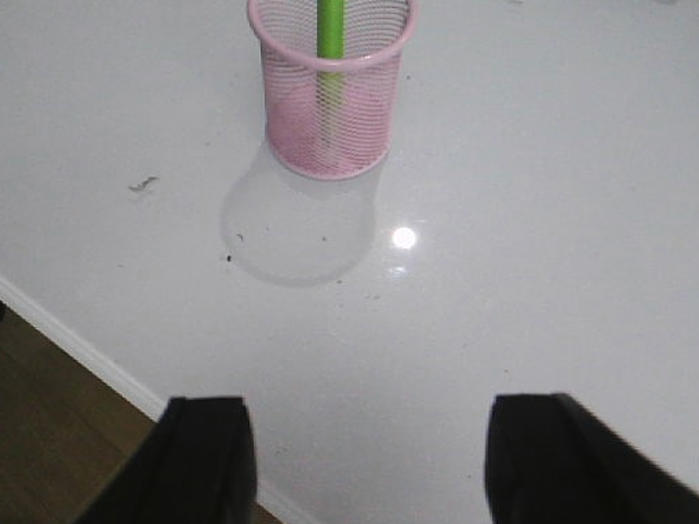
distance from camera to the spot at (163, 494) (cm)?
about 8.8 centimetres

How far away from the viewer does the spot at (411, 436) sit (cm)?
about 34.6 centimetres

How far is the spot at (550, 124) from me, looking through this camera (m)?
about 0.458 metres

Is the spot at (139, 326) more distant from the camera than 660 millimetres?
nope

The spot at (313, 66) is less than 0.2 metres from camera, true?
nope

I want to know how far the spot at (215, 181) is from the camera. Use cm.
about 42.0 centimetres

